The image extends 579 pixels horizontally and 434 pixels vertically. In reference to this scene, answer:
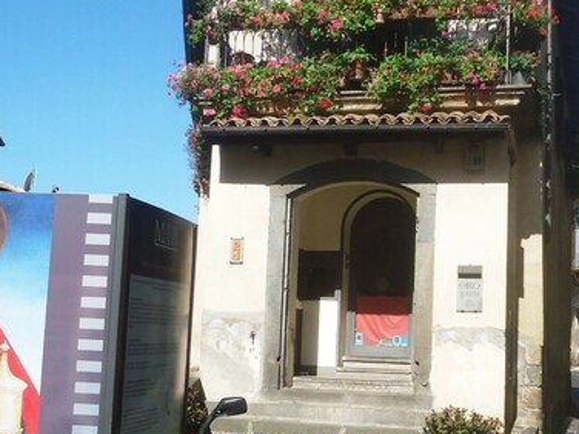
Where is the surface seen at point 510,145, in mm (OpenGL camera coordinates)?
(2800, 904, -10851)

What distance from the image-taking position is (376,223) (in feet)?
42.7

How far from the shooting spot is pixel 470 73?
35.4ft

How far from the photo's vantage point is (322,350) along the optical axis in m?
12.9

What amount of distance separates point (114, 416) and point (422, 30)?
31.9 ft

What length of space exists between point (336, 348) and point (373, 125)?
143 inches

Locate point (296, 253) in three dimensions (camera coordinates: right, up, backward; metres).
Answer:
(0.11, -0.49, -11.74)

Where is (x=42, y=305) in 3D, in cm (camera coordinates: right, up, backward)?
(-82, -30, -293)

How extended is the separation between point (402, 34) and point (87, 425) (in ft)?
32.2

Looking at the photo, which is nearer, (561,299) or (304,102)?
(304,102)

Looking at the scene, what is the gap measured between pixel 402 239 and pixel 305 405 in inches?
131

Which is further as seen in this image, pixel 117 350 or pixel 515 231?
pixel 515 231

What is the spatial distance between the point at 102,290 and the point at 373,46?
31.6ft

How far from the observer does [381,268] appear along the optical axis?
13.0 metres

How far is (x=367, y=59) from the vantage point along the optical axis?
11389 millimetres

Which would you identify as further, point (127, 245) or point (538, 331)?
point (538, 331)

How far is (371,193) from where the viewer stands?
12850 mm

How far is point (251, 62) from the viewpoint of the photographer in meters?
12.3

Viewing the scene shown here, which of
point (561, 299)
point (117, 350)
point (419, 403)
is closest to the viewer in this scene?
point (117, 350)

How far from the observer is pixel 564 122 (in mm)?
16890

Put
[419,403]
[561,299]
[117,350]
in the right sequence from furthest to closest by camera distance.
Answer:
[561,299] > [419,403] > [117,350]

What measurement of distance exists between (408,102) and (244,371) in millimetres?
4080

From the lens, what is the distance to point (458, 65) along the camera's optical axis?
35.7ft
